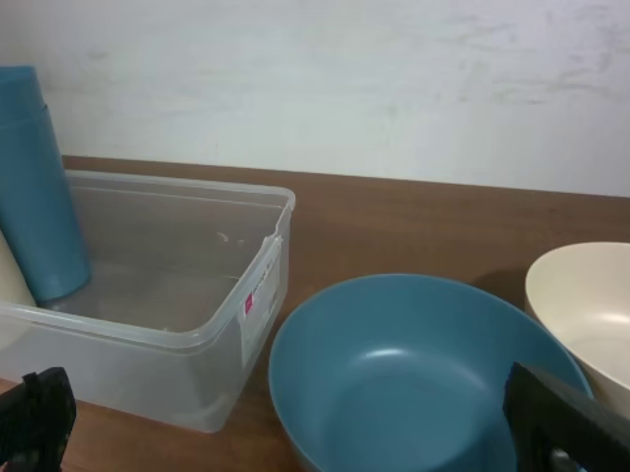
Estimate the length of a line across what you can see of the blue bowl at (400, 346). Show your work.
True span ≈ 16.5 cm
Edges: (269, 373), (582, 373)
Span in the image = 582 - 269 = 313 px
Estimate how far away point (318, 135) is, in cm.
61.5
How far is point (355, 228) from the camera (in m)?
0.499
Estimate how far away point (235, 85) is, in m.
0.615
